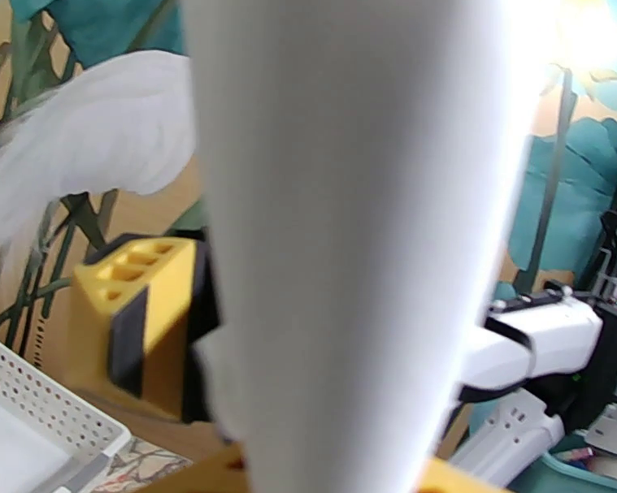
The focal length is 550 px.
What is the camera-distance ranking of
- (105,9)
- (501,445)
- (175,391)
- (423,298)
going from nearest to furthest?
1. (423,298)
2. (175,391)
3. (501,445)
4. (105,9)

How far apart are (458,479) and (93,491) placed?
0.59 metres

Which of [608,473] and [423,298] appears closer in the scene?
[423,298]

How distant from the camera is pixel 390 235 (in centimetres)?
4.0

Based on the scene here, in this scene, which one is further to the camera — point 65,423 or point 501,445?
point 65,423

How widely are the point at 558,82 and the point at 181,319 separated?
68.5 cm

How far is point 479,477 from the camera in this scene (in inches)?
16.68

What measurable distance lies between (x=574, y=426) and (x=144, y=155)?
1.951ft

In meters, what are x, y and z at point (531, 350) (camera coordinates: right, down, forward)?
(0.164, 0.081, 0.374)

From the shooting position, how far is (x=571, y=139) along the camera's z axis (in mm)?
686

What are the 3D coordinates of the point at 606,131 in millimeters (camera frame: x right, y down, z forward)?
(431, -154, 683)

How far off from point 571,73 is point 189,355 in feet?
2.29

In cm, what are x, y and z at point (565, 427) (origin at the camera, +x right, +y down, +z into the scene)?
(22.6, 16.8, 42.3)

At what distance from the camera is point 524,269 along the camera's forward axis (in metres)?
0.72

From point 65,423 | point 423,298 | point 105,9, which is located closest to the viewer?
point 423,298

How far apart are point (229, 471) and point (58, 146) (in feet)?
2.32

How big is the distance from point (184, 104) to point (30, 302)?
369mm

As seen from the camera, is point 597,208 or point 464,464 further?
point 597,208

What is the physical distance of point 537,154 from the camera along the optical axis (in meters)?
0.69

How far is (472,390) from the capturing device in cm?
35.3

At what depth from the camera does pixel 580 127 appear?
68.3 centimetres

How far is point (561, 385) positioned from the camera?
0.42 m

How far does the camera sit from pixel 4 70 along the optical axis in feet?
2.15
